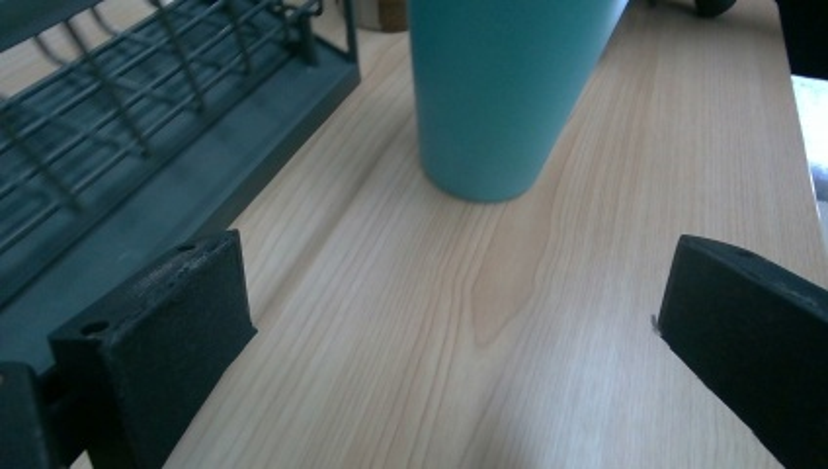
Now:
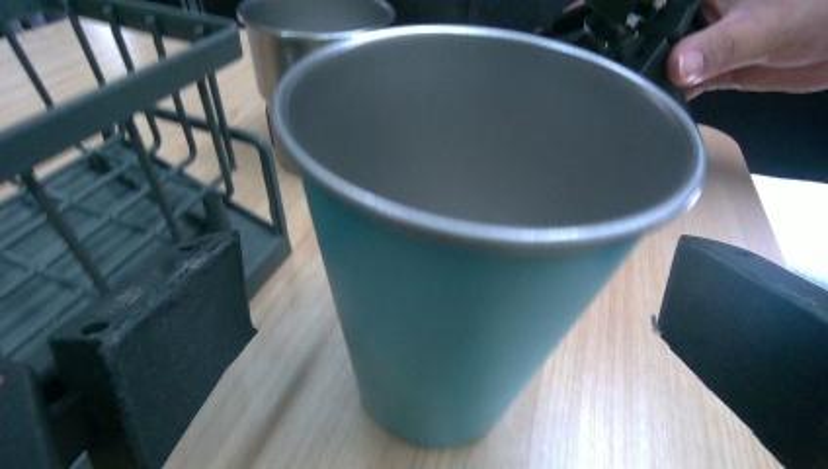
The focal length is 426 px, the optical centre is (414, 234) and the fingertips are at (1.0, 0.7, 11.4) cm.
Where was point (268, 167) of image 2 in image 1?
[349, 2]
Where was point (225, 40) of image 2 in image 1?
out of view
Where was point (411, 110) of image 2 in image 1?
out of view
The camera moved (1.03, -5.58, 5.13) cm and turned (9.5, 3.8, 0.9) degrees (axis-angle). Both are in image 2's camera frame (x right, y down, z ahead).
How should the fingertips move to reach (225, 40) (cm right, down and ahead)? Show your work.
In image 1: out of view, so can't triangulate
Estimated depth ≈ 13.0 cm
Right of the camera = (x − centre x) × depth ÷ focal length = (225 − 414) × 13.0 ÷ 426 = -5.8 cm
Down from the camera = (y − centre y) × depth ÷ focal length = (40 − 234) × 13.0 ÷ 426 = -5.9 cm
Offset = (right, down, depth) − fingertips = (-5.8, -5.9, 13.0) − (1.0, 0.7, 11.4) = (-6.8, -6.6, 1.6) cm
Between the fingers? no
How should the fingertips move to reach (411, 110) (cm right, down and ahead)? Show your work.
In image 1: out of view, so can't triangulate
Estimated depth ≈ 13.3 cm
Right of the camera = (x − centre x) × depth ÷ focal length = (411 − 414) × 13.3 ÷ 426 = -0.1 cm
Down from the camera = (y − centre y) × depth ÷ focal length = (110 − 234) × 13.3 ÷ 426 = -3.9 cm
Offset = (right, down, depth) − fingertips = (-0.1, -3.9, 13.3) − (1.0, 0.7, 11.4) = (-1.1, -4.6, 1.9) cm
Between the fingers? no
